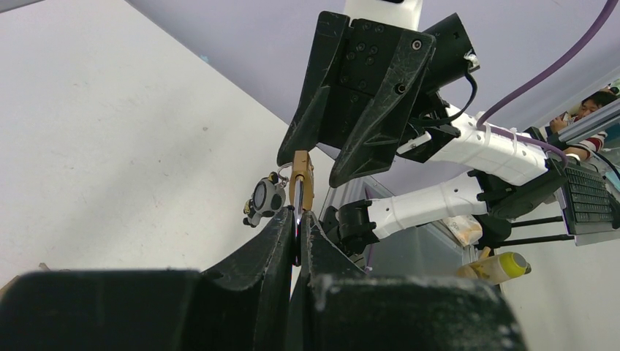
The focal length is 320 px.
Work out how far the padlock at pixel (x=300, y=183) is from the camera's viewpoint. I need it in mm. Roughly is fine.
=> 161 millimeters
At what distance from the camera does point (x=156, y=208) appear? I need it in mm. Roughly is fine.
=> 531 millimeters
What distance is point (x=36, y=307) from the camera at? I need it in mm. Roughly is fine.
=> 31 millimeters
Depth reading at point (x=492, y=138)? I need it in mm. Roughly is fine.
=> 394 millimeters
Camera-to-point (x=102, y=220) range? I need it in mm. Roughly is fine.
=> 477 millimeters
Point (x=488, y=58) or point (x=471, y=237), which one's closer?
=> point (x=488, y=58)
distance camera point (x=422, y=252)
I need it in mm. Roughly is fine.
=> 893 millimeters
